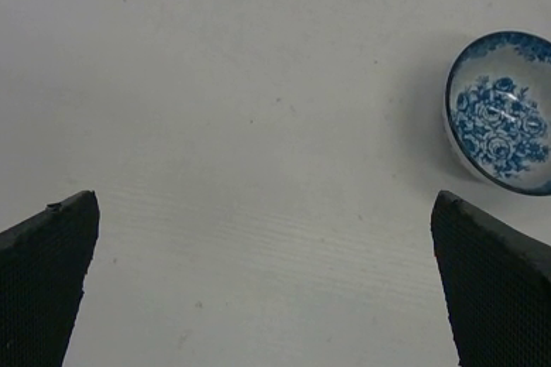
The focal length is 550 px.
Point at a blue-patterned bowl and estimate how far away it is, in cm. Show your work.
Position in the image: (523, 109)
Edges: (501, 185), (549, 41)
Apparent size = sqrt((549 - 501)^2 + (185 - 41)^2) = 152 px
True size: about 10.9 cm
Distance = focal length * true size / apparent size = 550 * 10.9 / 152 = 39.4 cm
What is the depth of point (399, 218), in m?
0.39
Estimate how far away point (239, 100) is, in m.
0.40
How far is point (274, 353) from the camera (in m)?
0.35
